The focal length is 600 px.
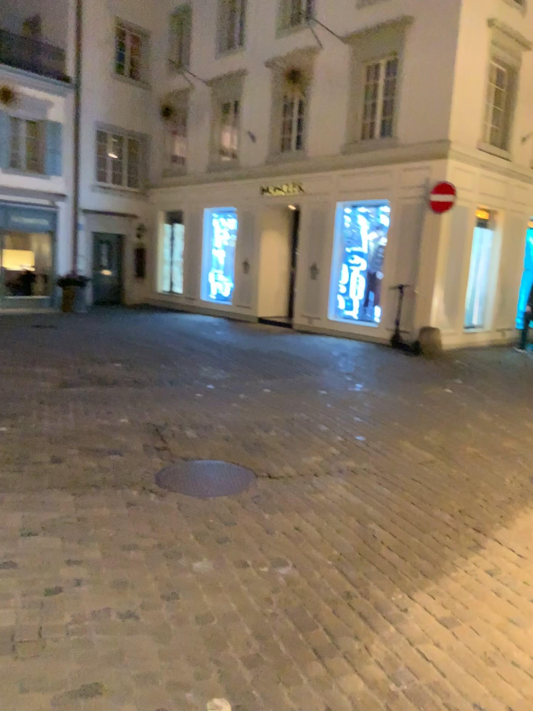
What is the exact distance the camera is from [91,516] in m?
3.51

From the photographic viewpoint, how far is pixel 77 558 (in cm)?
299

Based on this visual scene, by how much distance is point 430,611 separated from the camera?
2670 mm

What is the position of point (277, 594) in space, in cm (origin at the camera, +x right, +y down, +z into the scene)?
(6, 114, 274)

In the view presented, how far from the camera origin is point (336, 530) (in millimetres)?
3496

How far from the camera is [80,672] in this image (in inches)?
85.4

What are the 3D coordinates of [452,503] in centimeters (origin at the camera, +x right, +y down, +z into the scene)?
(125, 103, 397)

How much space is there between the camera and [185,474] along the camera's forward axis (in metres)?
4.34

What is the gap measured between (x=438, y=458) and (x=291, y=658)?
290 centimetres

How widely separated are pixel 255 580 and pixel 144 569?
1.79 ft

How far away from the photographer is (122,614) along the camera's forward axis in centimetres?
253

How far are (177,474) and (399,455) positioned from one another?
185cm

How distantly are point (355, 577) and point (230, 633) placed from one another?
779 mm

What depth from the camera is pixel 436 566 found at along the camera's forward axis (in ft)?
10.1

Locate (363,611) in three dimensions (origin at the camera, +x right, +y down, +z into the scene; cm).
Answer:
(44, 117, 265)

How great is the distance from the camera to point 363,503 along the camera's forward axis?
3.94 m
